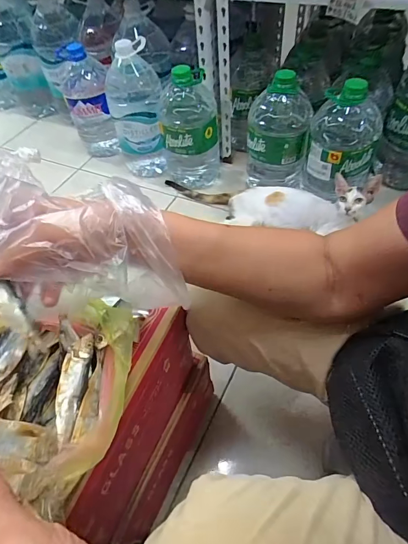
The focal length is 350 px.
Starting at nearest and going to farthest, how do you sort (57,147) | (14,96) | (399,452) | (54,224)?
(54,224)
(399,452)
(57,147)
(14,96)

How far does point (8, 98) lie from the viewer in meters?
1.548

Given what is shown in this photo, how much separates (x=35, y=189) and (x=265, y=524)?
315mm

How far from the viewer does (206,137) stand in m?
0.991

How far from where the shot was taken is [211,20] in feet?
2.847

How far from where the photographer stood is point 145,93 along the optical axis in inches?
43.49

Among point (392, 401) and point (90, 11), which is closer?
point (392, 401)

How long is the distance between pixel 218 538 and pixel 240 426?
44.3 cm

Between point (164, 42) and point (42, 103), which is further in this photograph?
point (42, 103)

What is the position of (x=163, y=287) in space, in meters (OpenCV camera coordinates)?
(-0.037, 0.014, 0.323)

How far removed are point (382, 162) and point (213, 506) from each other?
961 millimetres

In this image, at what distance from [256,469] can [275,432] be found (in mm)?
74

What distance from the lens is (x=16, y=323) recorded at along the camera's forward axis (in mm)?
283

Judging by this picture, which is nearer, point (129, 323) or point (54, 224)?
point (54, 224)

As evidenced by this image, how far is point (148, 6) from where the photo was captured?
1.012 metres

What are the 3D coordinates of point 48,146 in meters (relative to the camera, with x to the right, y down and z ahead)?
(-0.614, -0.495, 1.389)

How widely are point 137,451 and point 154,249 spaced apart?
28.3cm

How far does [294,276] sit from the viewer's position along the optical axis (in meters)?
0.355

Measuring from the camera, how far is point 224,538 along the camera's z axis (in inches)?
9.93

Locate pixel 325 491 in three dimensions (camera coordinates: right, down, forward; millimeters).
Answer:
(106, 192, 309)

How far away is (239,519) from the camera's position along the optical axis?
26.5 cm

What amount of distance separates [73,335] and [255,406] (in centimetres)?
46.2

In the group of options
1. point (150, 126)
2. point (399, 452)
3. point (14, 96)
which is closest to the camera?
point (399, 452)
